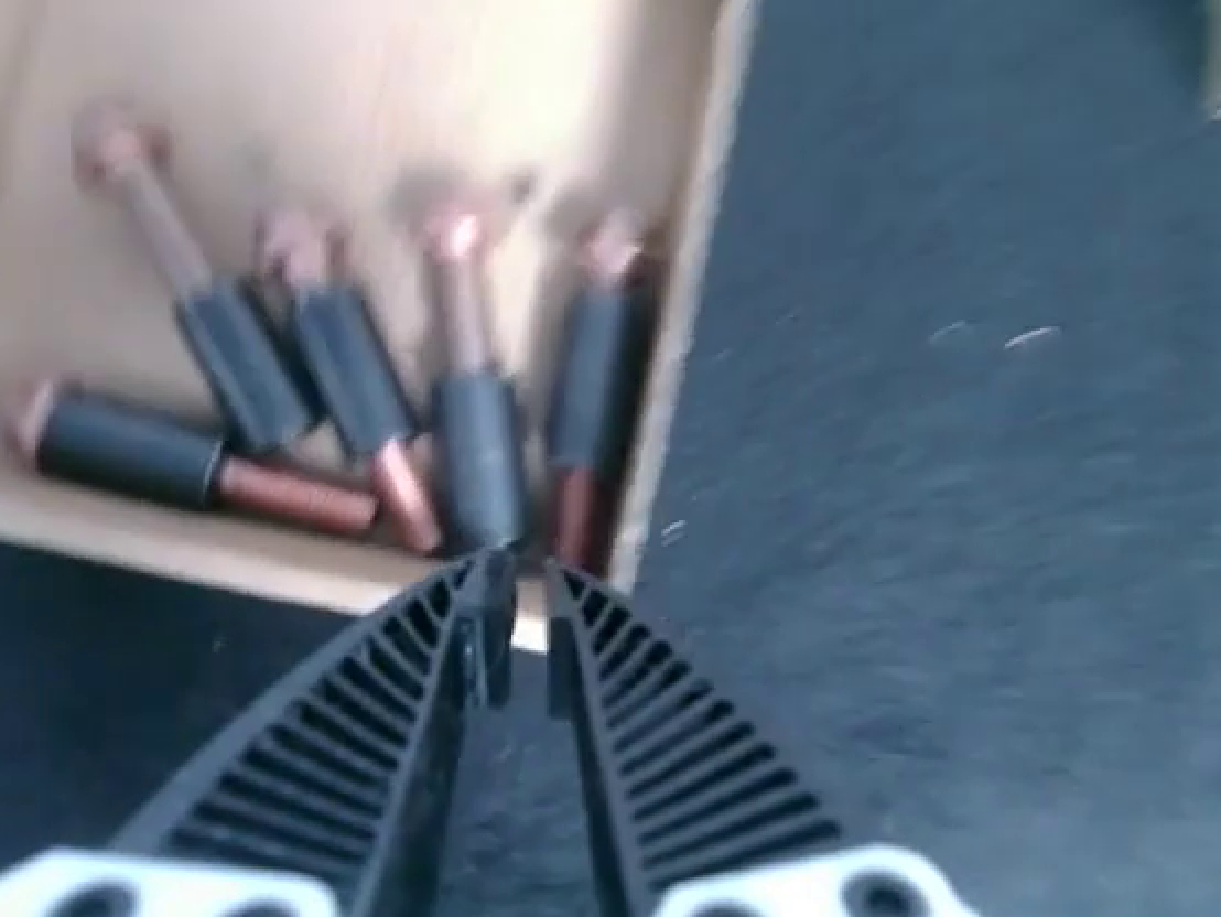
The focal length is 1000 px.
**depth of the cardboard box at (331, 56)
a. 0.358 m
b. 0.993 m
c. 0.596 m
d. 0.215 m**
d. 0.215 m

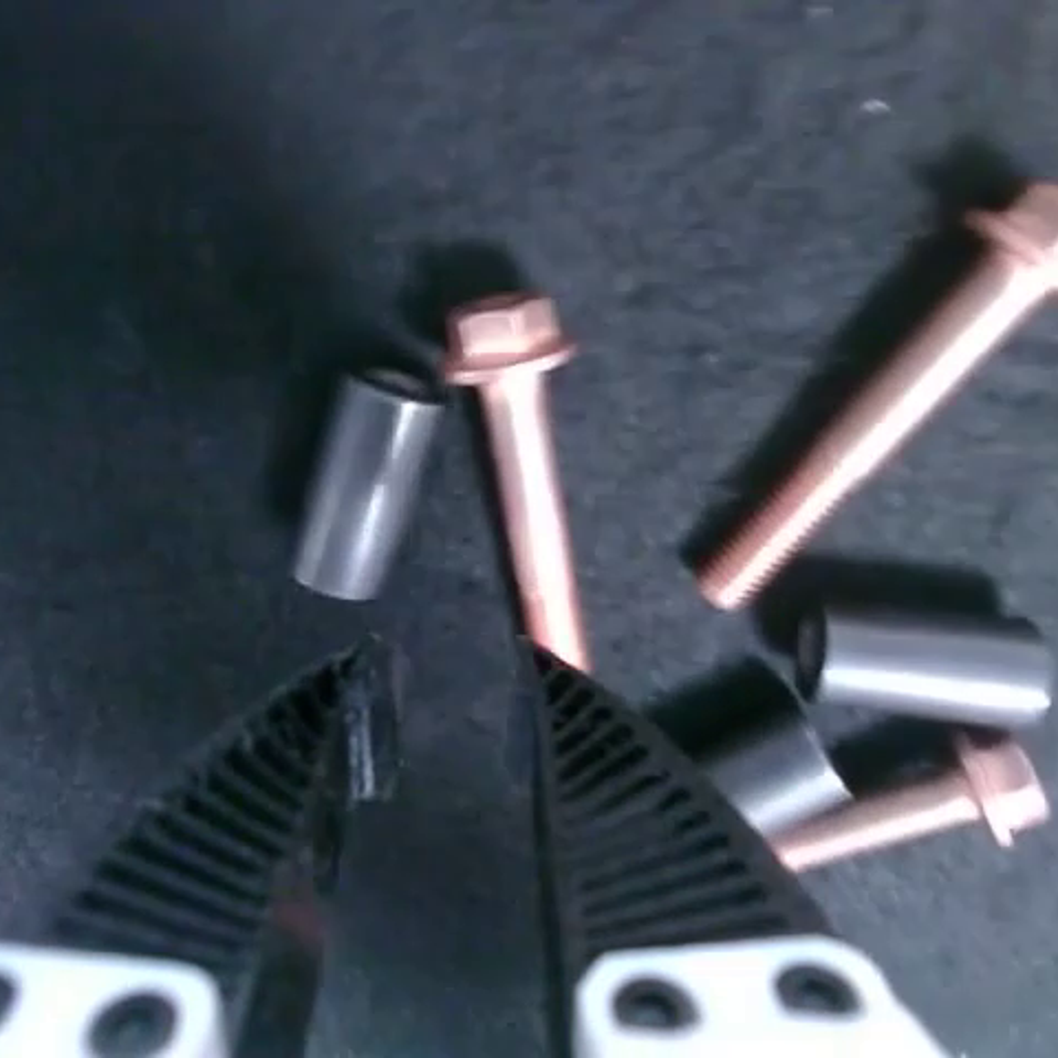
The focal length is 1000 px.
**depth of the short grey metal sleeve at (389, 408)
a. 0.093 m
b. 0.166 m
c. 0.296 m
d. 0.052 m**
b. 0.166 m

